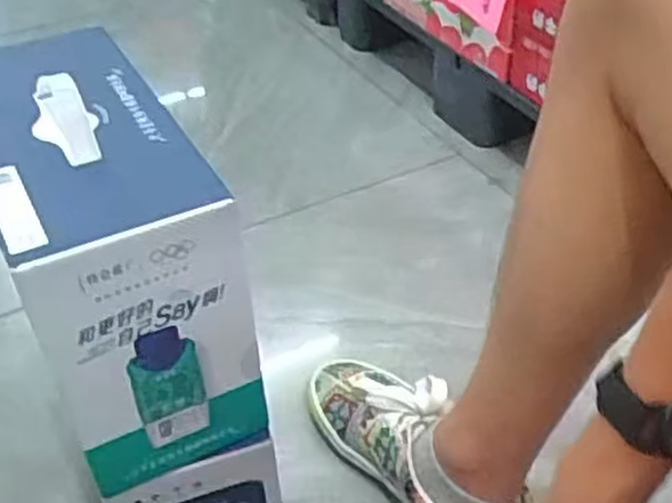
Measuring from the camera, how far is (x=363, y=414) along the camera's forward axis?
797mm

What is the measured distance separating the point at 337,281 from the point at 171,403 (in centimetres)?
50.4

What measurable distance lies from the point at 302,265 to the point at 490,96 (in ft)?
1.25

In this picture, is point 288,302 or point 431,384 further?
point 288,302

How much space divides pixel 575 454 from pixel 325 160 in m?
0.84

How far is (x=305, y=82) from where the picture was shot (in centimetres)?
141.4

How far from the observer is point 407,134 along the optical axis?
1.27 m

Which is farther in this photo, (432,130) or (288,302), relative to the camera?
(432,130)

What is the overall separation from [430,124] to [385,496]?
669mm

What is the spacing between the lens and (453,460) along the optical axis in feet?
2.30

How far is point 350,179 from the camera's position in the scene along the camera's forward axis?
47.31 inches

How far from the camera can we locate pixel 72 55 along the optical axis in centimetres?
61.5

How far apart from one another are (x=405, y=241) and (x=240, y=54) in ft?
1.93

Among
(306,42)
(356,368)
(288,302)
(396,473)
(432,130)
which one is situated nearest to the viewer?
(396,473)

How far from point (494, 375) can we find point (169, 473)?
25.9 cm

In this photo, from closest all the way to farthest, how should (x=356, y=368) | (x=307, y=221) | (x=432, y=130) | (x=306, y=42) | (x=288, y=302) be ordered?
(x=356, y=368) < (x=288, y=302) < (x=307, y=221) < (x=432, y=130) < (x=306, y=42)

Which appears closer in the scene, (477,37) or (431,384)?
(431,384)

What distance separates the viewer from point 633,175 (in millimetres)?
538

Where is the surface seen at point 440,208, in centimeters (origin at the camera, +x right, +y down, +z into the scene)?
(14.6, -6.0, 114.2)

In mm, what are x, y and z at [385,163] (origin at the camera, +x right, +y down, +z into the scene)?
(73, -129, 1224)

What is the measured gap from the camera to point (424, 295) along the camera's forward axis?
100.6 cm

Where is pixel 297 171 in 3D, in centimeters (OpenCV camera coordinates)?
(-5.6, -11.5, 120.9)

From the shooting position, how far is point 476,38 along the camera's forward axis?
1.16m
